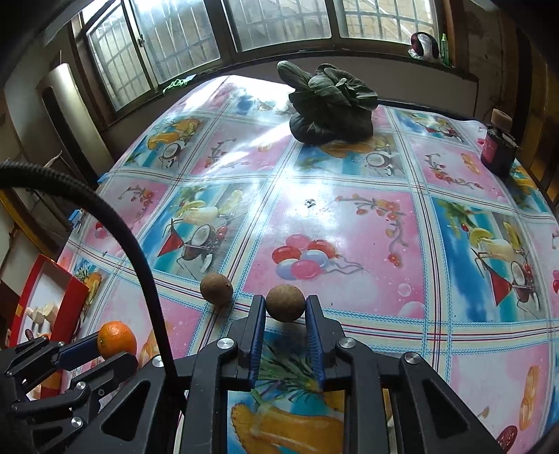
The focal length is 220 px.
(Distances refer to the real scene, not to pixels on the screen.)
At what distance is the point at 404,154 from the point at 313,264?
19.4 cm

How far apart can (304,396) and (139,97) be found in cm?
197.5

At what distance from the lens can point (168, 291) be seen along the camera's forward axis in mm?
162

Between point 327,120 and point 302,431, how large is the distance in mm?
323

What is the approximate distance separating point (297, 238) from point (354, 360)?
4.46 inches

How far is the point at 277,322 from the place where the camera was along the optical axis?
13.2cm

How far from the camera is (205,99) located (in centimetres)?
32.9

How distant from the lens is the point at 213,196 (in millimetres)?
229

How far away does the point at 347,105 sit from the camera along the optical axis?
0.234m

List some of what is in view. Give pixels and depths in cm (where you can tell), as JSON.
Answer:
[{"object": "dark leafy vegetable", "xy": [330, 105], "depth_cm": 23.1}, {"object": "dark jar", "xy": [498, 147]}, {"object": "small brown round fruit", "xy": [285, 302], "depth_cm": 11.4}]

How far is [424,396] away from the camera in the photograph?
45 millimetres

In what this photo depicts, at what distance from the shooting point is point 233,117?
1.032 ft

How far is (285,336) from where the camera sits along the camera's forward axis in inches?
4.96

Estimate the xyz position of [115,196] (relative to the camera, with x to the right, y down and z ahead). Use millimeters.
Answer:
(-260, -80, 257)

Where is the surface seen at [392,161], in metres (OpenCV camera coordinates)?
(0.129, -0.101, 0.213)

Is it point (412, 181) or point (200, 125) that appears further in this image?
point (200, 125)

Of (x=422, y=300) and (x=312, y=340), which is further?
(x=422, y=300)

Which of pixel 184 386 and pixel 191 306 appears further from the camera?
pixel 191 306
